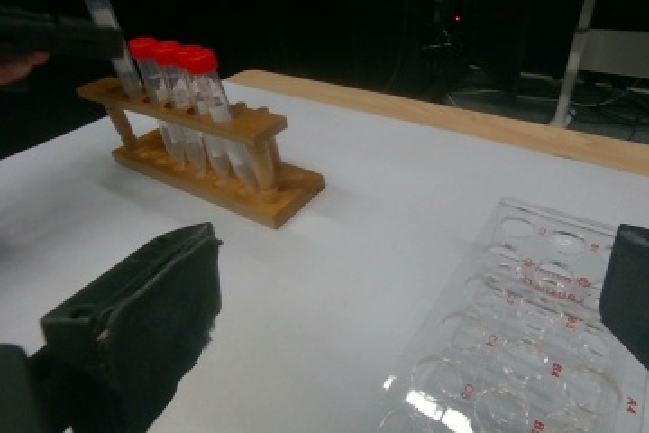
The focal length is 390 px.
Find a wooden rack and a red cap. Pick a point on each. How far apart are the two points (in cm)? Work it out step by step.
Wooden rack: at (291, 184), depth ≈ 34.5 cm
Red cap: at (139, 44), depth ≈ 30.7 cm
Difference across the image ≈ 15.6 cm
Depth difference = 34.5 - 30.7 = 3.8 cm
Distance = √(difference across the image² + depth difference²) = √(15.6² + 3.8²) = 16.1 cm
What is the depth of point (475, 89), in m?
2.009
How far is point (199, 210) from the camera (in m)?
0.352
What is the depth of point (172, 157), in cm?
37.8
